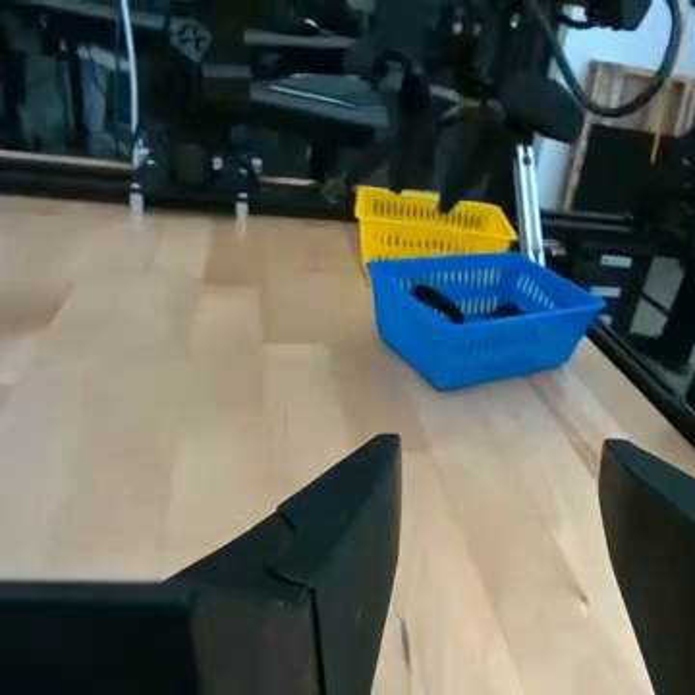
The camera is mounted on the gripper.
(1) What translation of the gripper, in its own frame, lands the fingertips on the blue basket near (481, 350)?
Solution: right 1.9 centimetres, then down 8.8 centimetres, then forward 31.2 centimetres
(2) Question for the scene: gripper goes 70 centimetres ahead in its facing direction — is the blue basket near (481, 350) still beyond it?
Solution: no
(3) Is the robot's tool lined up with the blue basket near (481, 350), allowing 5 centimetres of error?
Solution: no
